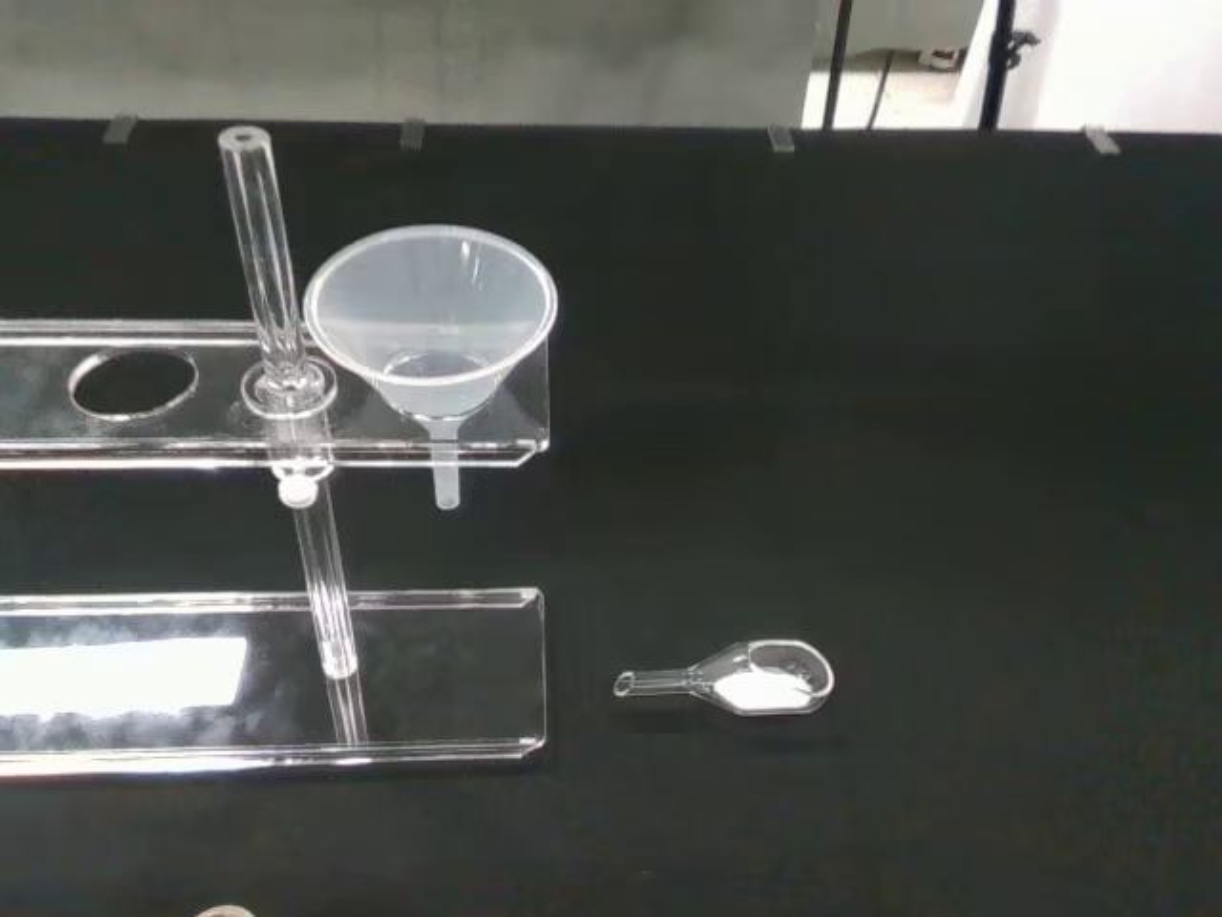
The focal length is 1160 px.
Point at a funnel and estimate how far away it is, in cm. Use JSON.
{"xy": [430, 310], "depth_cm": 45.4}
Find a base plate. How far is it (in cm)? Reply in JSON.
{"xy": [184, 682], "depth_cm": 56.0}
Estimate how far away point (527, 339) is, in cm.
41.9
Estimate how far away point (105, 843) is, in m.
0.50
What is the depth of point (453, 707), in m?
0.56
